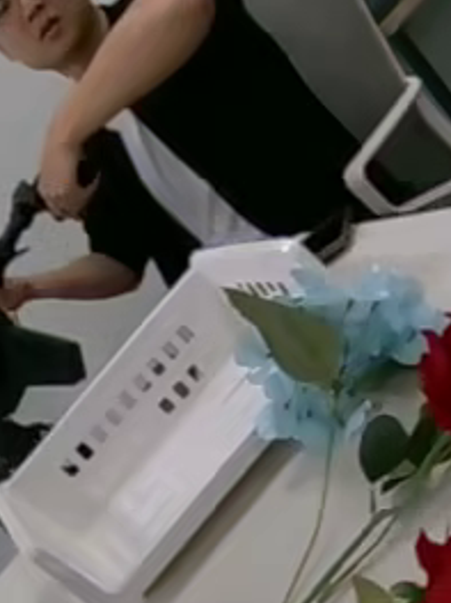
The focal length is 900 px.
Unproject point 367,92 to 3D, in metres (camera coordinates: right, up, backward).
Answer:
(0.242, 0.349, -1.663)

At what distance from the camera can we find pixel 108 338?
268.3cm

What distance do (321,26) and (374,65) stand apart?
0.136 meters

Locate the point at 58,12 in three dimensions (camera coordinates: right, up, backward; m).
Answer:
(-0.264, 0.443, -1.500)

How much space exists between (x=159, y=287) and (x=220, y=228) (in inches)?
44.31

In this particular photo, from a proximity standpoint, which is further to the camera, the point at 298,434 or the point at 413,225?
the point at 413,225

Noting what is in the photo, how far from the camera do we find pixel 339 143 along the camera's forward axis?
1577 millimetres

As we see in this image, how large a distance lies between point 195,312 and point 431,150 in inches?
29.45

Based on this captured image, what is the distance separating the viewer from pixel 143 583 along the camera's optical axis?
75.1cm

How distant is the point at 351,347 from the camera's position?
28.11 inches

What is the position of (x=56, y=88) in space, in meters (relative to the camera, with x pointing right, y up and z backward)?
(-0.464, 0.568, -2.572)

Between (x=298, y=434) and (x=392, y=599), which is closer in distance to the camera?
(x=392, y=599)

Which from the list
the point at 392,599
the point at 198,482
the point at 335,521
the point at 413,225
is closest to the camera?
the point at 392,599

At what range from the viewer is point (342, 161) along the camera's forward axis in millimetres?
1569

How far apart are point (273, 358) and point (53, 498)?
1.173 ft

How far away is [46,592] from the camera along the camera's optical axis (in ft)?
3.195

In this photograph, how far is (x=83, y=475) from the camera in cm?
100.3

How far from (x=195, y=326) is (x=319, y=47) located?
0.838 m

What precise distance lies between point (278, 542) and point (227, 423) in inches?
9.82

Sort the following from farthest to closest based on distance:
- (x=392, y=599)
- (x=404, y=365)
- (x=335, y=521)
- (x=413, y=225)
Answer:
(x=413, y=225)
(x=404, y=365)
(x=335, y=521)
(x=392, y=599)

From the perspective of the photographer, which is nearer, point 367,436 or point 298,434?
point 367,436

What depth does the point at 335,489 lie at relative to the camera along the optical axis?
2.280 feet

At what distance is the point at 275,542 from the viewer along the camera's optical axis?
69.9cm
